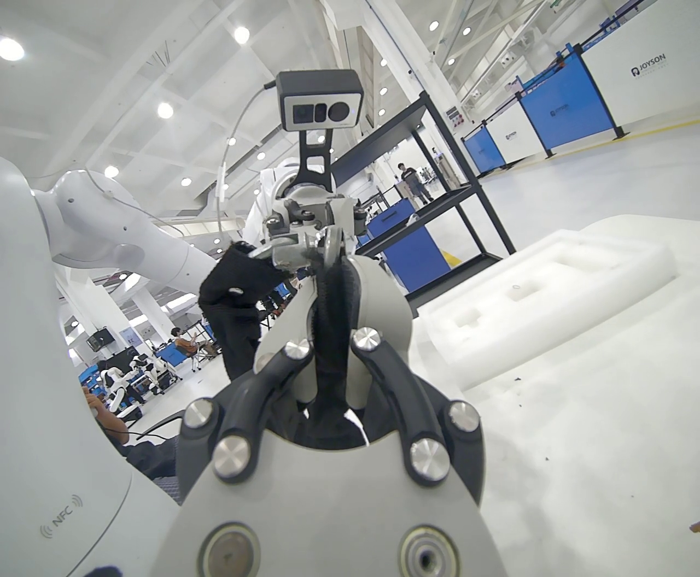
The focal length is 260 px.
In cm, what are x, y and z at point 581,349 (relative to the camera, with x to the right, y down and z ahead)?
(27.2, 8.2, 28.2)

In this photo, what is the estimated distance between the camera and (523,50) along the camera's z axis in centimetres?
425.2

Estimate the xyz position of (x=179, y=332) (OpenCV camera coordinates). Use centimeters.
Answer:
(-341.4, 112.4, 533.0)

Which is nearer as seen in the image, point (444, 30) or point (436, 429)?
point (436, 429)

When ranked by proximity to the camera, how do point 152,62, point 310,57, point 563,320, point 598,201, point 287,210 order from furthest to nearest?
point 310,57 → point 152,62 → point 598,201 → point 563,320 → point 287,210

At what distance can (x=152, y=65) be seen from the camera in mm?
3070

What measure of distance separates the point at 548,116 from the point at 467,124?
1.534 m

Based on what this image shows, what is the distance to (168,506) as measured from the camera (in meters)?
0.279

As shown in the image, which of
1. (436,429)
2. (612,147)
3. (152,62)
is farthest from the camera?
(152,62)

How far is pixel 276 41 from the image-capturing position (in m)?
3.808

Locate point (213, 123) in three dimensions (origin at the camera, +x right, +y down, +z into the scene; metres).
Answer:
(-2.333, -2.765, 4.514)

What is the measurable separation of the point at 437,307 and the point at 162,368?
17.650ft

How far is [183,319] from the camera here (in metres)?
5.856

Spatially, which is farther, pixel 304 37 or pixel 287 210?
pixel 304 37

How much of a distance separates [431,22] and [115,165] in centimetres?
598.3

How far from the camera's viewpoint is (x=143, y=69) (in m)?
3.033

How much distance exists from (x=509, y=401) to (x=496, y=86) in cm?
647.9

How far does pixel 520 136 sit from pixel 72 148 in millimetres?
5875

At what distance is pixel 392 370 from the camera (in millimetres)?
78

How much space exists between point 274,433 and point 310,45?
566.9 cm

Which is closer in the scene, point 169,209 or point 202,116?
point 202,116

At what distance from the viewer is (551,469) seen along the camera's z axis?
8.06 inches

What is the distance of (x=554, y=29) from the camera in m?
3.723
